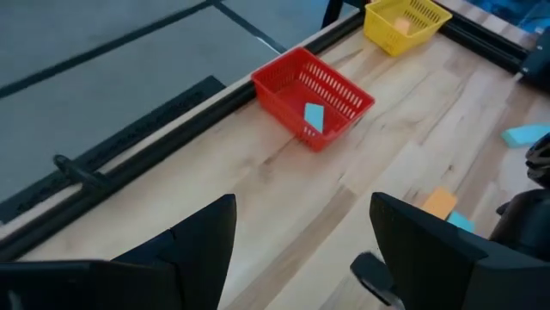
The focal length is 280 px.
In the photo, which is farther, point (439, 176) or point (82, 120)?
point (82, 120)

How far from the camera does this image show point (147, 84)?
5.081 ft

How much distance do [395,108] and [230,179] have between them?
1.020 ft

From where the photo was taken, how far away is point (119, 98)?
1.475 metres

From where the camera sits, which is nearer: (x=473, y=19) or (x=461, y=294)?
(x=461, y=294)

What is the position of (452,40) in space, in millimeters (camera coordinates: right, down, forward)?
(388, -259, 612)

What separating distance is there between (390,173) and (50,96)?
1.725 m

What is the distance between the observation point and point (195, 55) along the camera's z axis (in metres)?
1.718

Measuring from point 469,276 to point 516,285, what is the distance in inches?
0.41

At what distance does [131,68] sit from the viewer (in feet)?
5.255

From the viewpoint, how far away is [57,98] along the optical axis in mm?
1429

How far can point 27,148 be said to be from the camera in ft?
4.163

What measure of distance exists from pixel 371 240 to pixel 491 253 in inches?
12.39

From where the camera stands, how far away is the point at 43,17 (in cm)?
174.2

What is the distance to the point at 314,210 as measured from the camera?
0.367 m

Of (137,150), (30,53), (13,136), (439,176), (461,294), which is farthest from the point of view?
(30,53)

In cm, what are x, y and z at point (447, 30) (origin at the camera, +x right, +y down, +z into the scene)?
(37.8, -28.3, 61.4)

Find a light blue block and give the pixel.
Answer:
[314, 116]
